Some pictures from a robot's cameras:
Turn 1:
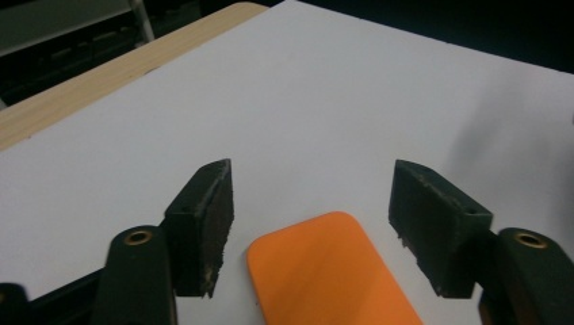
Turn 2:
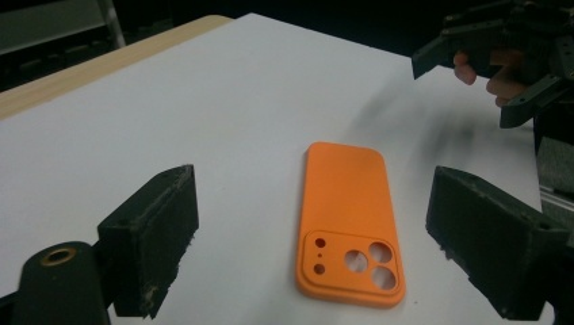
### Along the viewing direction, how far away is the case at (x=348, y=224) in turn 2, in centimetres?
About 22.8 cm.

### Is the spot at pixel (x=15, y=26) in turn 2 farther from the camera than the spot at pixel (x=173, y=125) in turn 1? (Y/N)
Y.

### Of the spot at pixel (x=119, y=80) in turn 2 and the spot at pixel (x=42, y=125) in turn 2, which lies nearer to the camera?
The spot at pixel (x=42, y=125) in turn 2.

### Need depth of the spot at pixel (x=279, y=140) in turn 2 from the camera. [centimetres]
About 31.1 cm.

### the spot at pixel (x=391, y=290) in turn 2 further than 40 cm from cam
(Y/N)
N.

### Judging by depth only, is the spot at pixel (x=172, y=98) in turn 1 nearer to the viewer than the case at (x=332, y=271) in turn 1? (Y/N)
N.

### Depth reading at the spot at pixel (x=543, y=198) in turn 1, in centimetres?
About 21.9 cm.

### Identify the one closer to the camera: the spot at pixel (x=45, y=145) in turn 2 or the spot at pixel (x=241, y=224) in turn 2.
The spot at pixel (x=241, y=224) in turn 2.

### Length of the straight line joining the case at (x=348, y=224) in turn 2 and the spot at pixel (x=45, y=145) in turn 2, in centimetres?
About 28.9 cm.

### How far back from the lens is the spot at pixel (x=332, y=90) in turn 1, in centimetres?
About 30.2 cm.

